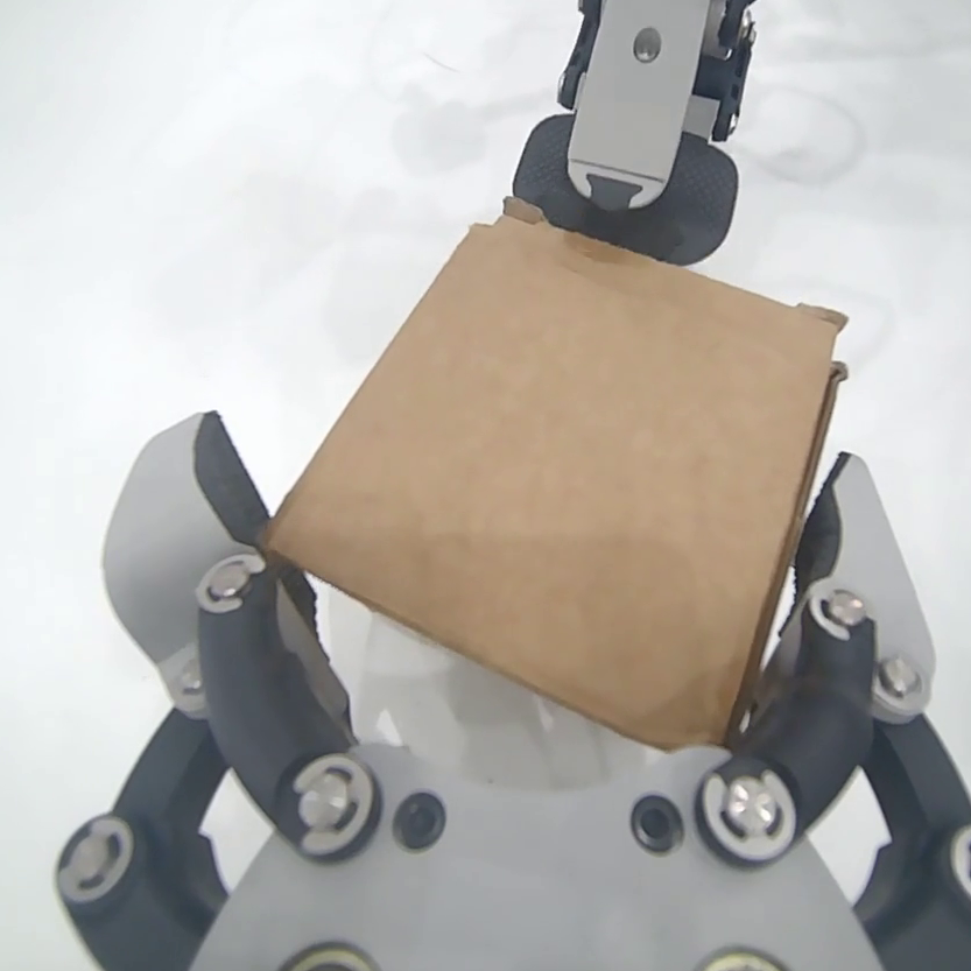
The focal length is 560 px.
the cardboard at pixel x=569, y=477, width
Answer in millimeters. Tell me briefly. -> The width of the cardboard at pixel x=569, y=477 is 82 millimeters.
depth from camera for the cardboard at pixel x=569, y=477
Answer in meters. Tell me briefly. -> The estimated depth of the cardboard at pixel x=569, y=477 from the camera is 0.097 meters.
